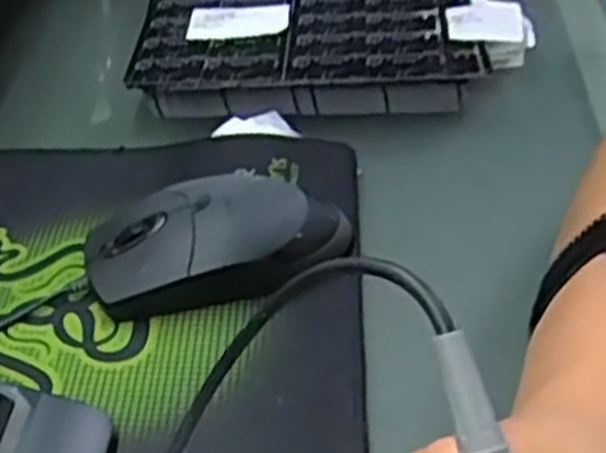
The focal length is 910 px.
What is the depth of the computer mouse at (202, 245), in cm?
38.9
